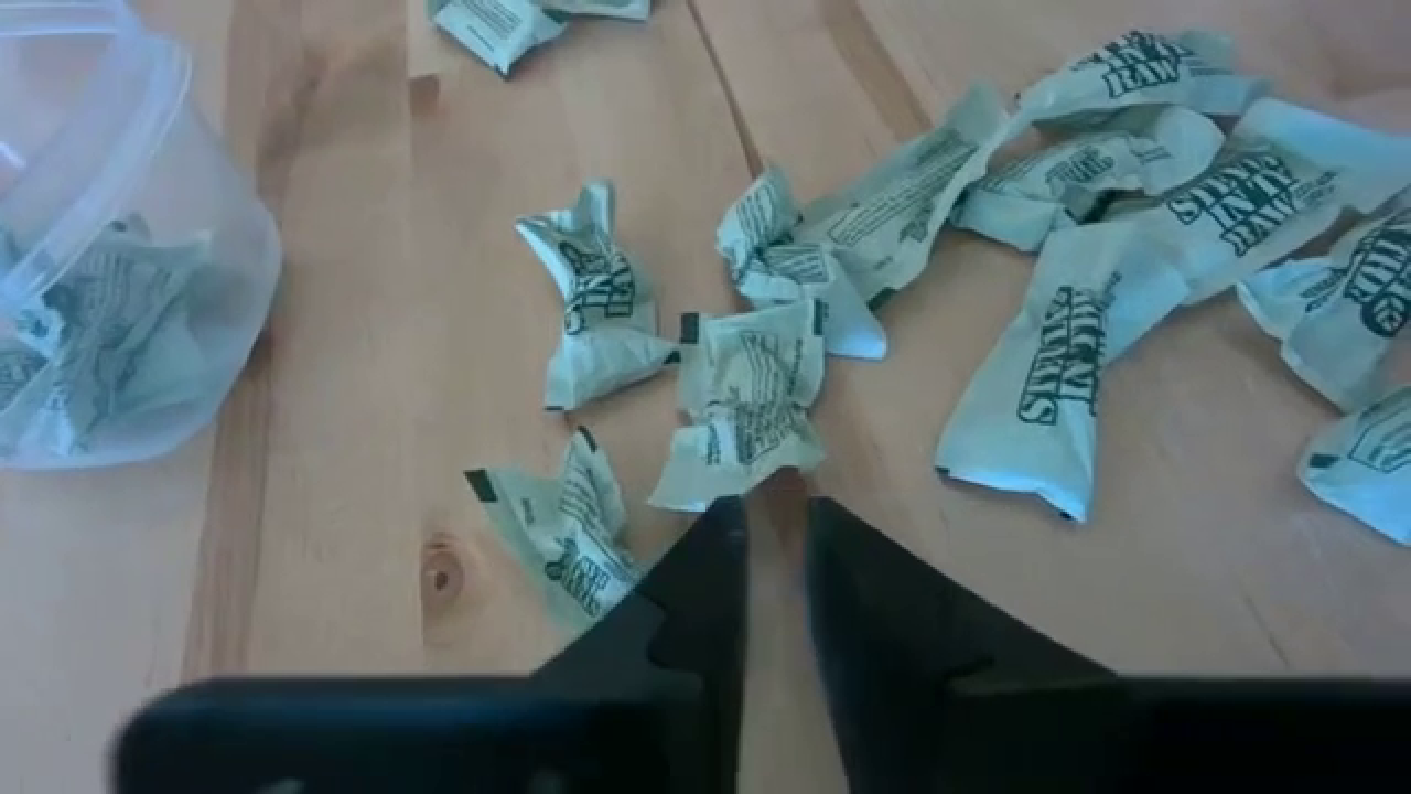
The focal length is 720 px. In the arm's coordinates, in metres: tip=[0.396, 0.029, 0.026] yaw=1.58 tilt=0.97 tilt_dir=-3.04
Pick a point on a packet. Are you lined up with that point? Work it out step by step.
Packet: pixel (609, 353)
Spot straight below the gripper: (784, 568)
Error right in the picture: about -0.032 m
Error up in the picture: about 0.041 m
Picture right, in the arm's axes = (cos(yaw), sin(yaw)) = (cos(1.58), sin(1.58)) = (-0.009, 1.000)
Picture up, in the arm's axes = (-sin(yaw), cos(yaw)) = (-1.000, -0.009)
Move = error right * picture right + error up * picture up = -0.032 * (-0.009, 1.000) + 0.041 * (-1.000, -0.009) = (-0.041, -0.032) m
Goal = tip + move = (0.396, 0.029) + (-0.041, -0.032) = (0.355, -0.003) m
Distance to move = sqrt((-0.041)^2 + (-0.032)^2) = 0.052 m
Lined up (within 0.02 m)? 0.052 >= 0.02, so no
